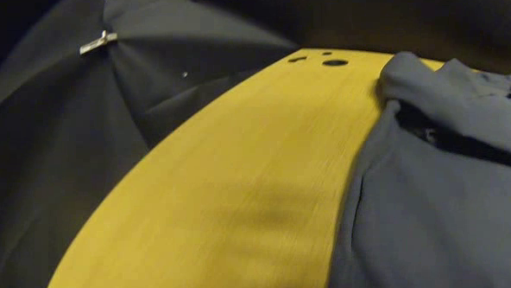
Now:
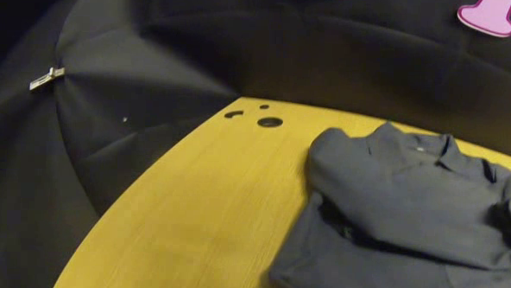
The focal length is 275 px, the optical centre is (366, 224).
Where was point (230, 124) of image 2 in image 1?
[293, 66]
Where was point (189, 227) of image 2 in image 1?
[255, 139]
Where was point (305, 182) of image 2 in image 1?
[379, 100]
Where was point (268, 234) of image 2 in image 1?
[342, 141]
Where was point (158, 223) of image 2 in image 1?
[221, 139]
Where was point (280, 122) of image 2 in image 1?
[345, 62]
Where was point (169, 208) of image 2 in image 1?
[234, 128]
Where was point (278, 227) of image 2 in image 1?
[352, 135]
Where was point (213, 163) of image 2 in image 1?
[280, 94]
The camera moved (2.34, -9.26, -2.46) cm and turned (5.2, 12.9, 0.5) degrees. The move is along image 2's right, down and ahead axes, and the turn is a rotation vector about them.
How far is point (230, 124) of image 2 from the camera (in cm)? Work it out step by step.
In image 1: (293, 66)
Lens distortion: too large to triangulate
Depth ≈ 50.2 cm
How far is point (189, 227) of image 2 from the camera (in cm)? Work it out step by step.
In image 1: (255, 139)
Lens distortion: too large to triangulate
Depth ≈ 29.6 cm
